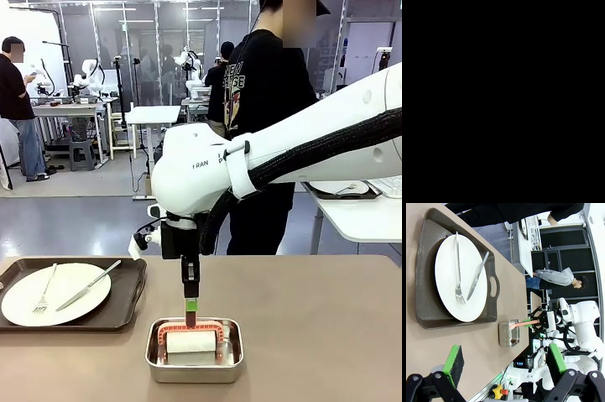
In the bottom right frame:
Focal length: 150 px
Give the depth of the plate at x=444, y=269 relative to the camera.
0.359 m

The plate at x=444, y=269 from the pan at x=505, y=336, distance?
0.409 m

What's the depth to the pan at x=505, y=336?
0.660 m

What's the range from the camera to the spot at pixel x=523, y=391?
2.241 m

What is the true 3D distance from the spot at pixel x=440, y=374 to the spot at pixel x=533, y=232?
2.034 m

